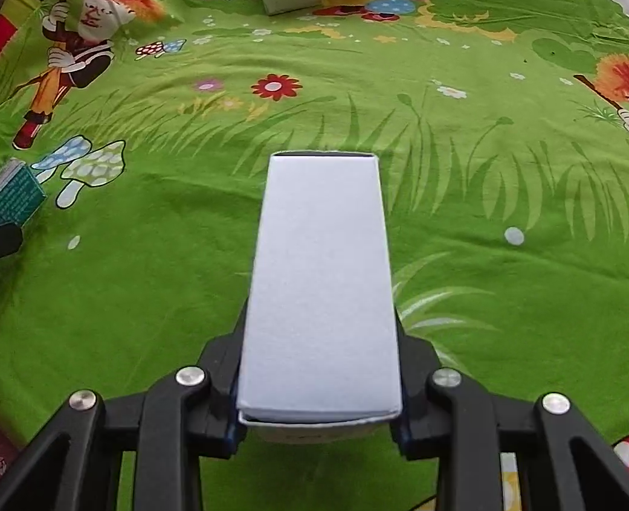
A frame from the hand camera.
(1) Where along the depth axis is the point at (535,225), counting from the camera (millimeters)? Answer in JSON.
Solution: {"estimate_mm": 161}
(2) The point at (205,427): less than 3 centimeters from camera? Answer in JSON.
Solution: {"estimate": false}
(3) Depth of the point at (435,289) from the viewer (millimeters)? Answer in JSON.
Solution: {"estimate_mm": 150}
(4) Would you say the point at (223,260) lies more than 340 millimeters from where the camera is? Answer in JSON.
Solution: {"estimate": false}
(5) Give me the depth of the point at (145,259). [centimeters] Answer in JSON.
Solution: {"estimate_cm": 17.1}
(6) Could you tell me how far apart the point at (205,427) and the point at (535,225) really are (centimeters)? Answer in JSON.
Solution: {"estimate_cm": 16.7}
